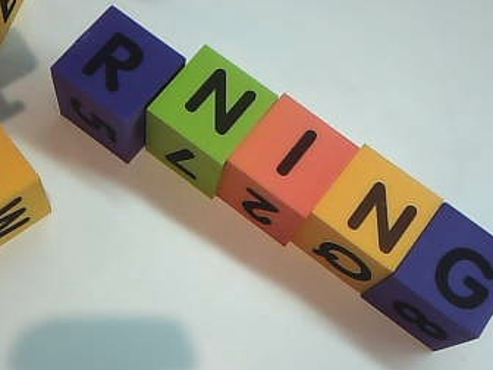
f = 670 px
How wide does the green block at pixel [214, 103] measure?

Approx. 48mm

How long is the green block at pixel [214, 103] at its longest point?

Approx. 67mm

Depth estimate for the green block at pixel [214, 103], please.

Approx. 331mm

